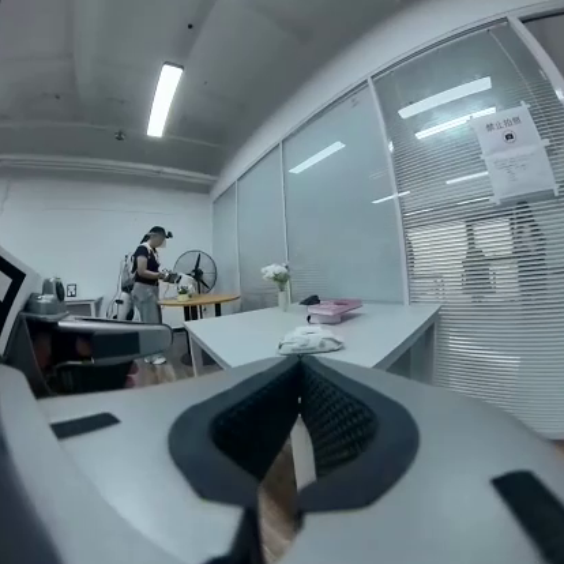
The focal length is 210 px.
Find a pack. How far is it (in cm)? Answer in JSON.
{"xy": [308, 341], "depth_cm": 57.5}
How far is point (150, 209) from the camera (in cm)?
313.0
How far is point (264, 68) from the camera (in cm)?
221.0
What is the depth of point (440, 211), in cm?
99.3
